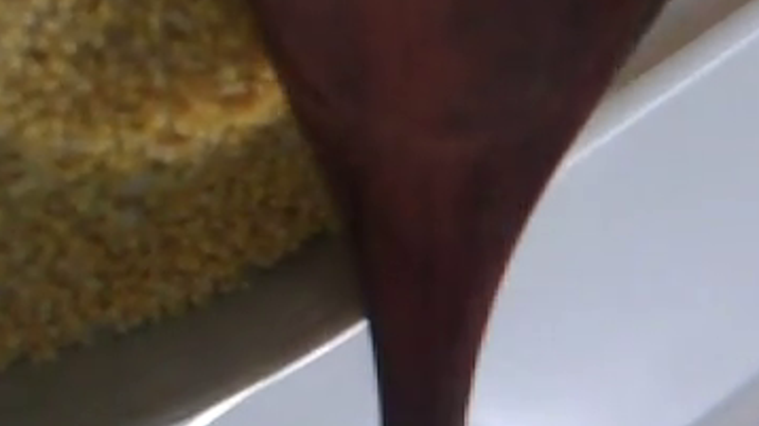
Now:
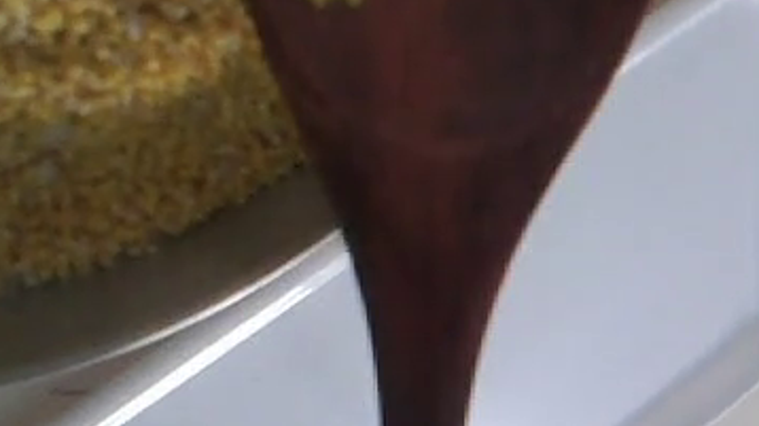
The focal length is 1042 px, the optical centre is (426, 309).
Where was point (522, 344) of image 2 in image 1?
[593, 350]
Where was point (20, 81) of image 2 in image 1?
[97, 134]
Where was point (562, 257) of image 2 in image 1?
[637, 261]
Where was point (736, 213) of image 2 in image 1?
out of view
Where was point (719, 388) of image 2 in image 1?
out of view
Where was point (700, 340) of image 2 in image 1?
out of view
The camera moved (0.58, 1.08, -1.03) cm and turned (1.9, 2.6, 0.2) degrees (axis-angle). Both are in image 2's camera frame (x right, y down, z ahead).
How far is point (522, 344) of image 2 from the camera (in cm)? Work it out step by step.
Same point in image 1: (593, 350)
Lens distortion: small
Corrected for the turn = (593, 350) rotated by (-1.9, -2.6, -0.2) degrees = (545, 384)
Parallax in y = 384 − 344 = 40 px
Pixels from centre = 384 − 309 = 75 px
Depth = (focal length × move down − pixels from centre × move ahead) / parallax = (1042 × 1.08 − 75 × (-1.03)) / 40 = (1125.36 − (-77.25)) / 40 = 1202.61 / 40 = 30.1 cm
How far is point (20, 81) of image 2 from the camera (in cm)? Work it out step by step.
Same point in image 1: (97, 134)
Lens distortion: small
Corrected for the turn = (97, 134) rotated by (-1.9, -2.6, -0.2) degrees = (45, 168)
Parallax in y = 168 − 81 = 87 px
Pixels from centre = 168 − 309 = -141 px
Depth = (focal length × move down − pixels from centre × move ahead) / parallax = (1042 × 1.08 − (-141) × (-1.03)) / 87 = (1125.36 − 145.23) / 87 = 980.13 / 87 = 11.3 cm
